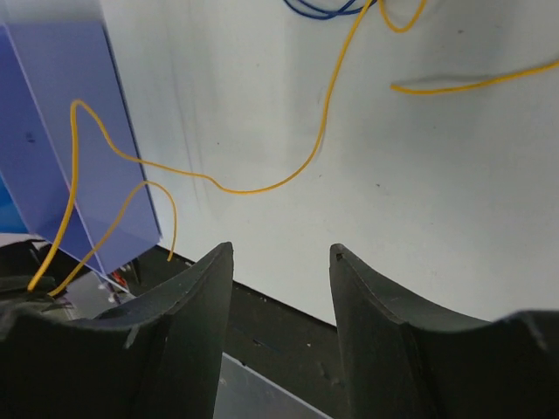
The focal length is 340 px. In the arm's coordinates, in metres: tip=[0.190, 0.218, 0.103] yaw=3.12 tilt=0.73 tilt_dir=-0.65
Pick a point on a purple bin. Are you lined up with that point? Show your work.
Purple bin: at (55, 65)
Going straight down, the gripper lands at: (365, 185)
Gap right in the image: about -0.231 m
Gap up in the image: about 0.065 m
Image right, in the arm's axes = (cos(yaw), sin(yaw)) = (cos(3.12), sin(3.12)) = (-1.000, 0.022)
Image up, in the arm's axes = (-sin(yaw), cos(yaw)) = (-0.022, -1.000)
Move = gap right * image right + gap up * image up = -0.231 * (-1.000, 0.022) + 0.065 * (-0.022, -1.000) = (0.230, -0.070) m
New position = tip + move = (0.190, 0.218) + (0.230, -0.070) = (0.420, 0.148) m
Distance to move = sqrt(0.230^2 + (-0.070)^2) = 0.240 m
Lined up (within 0.02 m)? 0.240 >= 0.02, so no
